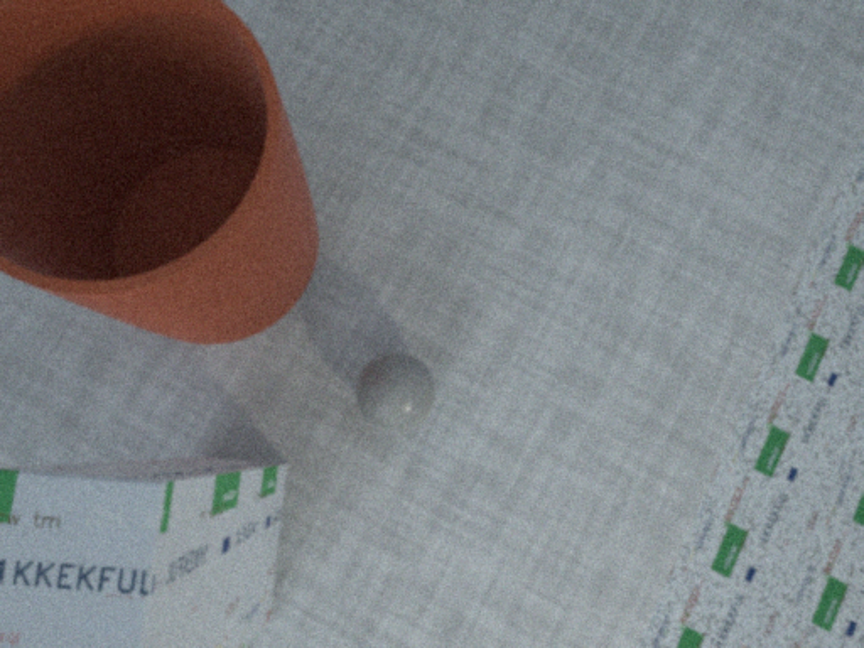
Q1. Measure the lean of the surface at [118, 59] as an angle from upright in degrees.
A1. 1°

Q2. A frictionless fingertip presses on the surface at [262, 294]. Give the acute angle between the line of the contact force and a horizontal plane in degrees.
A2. 2°

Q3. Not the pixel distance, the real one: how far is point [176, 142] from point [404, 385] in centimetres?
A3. 17.8 cm

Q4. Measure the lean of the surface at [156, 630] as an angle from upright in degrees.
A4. 0°

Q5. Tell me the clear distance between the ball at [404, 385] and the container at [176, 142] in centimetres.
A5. 5.0 cm

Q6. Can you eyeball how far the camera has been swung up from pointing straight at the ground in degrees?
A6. 10°

